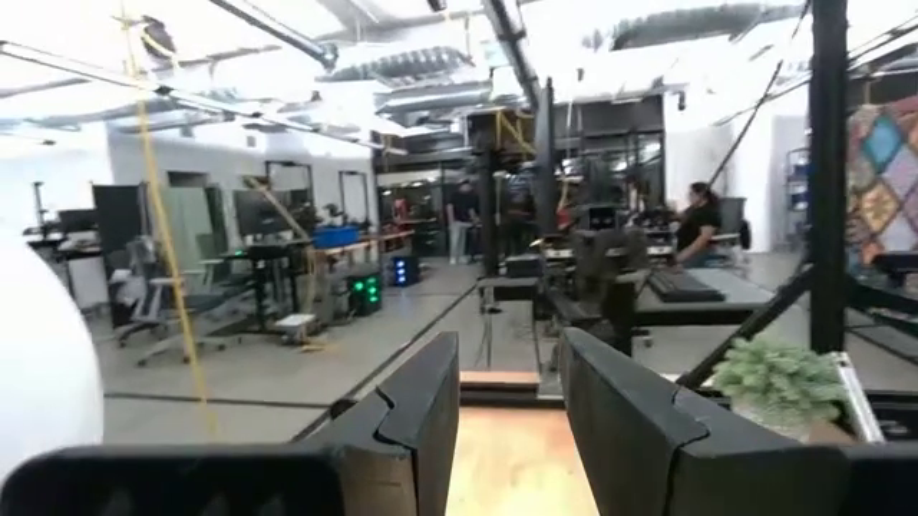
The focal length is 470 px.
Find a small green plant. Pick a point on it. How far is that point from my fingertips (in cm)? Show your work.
Where the fingertips would meet: at (505, 344), depth ≈ 11.0 cm
Small green plant: at (772, 377), depth ≈ 62.6 cm
Ahead = object depth − fingertip depth = 62.6 − 11.0 = 51.6 cm
Right of the fingertips ≈ 41.2 cm
Down from the fingertips ≈ 13.7 cm
Distance = √(ahead² + right² + down²) = √(51.6² + 41.2² + 13.7²) = 67.4 cm
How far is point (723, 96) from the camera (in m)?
5.016
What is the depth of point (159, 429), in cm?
274.0
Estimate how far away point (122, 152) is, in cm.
519.3
